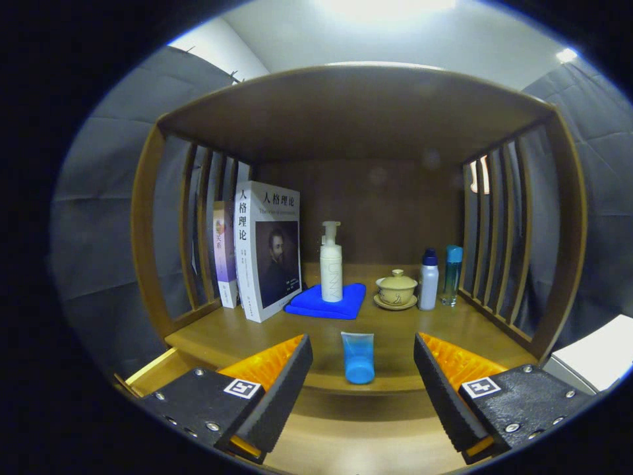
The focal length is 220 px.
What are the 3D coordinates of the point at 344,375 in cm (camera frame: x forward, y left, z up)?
(20.0, -2.3, -18.1)

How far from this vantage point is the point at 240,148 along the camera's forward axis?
0.402 metres

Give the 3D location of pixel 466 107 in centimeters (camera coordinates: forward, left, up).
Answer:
(17.9, -17.9, 20.2)

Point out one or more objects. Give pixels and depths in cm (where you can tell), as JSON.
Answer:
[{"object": "white box", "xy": [606, 353]}, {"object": "lidded tea bowl", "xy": [396, 289], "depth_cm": 36.1}, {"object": "small blue tube", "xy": [357, 357], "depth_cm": 19.9}, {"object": "folded blue cloth", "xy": [313, 306], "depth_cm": 38.5}, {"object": "pulled-out drawer", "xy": [151, 373]}, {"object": "wooden countertop", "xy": [231, 336], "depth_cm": 29.5}]

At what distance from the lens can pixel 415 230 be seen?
0.478m

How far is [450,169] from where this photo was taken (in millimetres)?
439

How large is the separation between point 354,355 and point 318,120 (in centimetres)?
37.1

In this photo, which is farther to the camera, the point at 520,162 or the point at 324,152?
the point at 324,152

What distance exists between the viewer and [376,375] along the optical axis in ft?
0.636

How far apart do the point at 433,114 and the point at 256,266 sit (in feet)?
1.259

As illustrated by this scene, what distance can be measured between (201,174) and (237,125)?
12.5cm

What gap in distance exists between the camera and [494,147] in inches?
9.94

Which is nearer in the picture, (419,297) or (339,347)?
(339,347)

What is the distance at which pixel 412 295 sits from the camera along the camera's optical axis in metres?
0.396

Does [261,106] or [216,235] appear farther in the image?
[216,235]

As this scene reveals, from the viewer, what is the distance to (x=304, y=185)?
53.1 centimetres

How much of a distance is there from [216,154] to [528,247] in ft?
1.884

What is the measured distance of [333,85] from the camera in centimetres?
19.2
